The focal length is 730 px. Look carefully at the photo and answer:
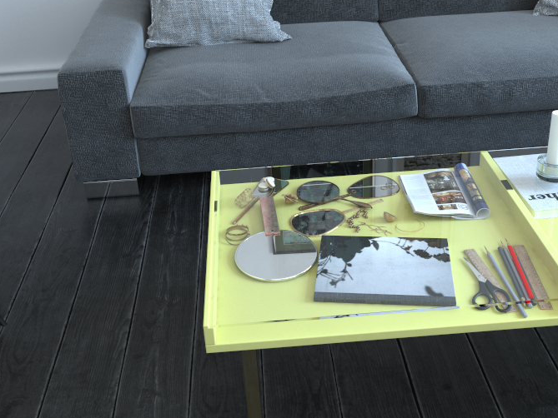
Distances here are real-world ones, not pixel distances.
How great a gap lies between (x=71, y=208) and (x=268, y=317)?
8.96 m

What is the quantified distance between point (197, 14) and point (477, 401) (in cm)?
169

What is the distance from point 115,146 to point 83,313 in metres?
0.65

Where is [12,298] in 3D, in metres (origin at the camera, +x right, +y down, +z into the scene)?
(-0.76, 0.25, 2.12)

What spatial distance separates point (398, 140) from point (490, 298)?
29.7ft

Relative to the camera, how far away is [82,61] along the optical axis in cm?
239

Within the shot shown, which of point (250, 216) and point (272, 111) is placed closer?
point (272, 111)

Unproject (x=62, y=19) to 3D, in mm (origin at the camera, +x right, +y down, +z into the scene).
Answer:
(-1018, -889, 3381)

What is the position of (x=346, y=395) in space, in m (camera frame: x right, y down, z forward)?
(0.16, 0.43, 1.74)

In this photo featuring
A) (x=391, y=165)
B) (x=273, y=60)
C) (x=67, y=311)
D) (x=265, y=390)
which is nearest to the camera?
(x=265, y=390)

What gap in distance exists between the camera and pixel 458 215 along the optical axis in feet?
38.6

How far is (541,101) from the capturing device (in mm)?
2426

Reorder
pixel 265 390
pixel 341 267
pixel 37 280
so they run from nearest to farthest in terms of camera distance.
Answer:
pixel 265 390, pixel 37 280, pixel 341 267

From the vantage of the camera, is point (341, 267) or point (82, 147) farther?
point (341, 267)

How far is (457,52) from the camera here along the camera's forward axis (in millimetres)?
2549

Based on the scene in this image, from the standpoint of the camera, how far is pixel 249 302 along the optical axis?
11.5m

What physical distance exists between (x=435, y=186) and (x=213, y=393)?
35.1 ft

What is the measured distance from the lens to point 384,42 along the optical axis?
2766 mm

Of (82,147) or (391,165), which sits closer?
(82,147)

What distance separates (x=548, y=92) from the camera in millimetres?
2411

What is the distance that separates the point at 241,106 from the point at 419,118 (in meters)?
0.61

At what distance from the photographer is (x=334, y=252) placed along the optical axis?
11.8 m

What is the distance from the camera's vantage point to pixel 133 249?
7.55 ft
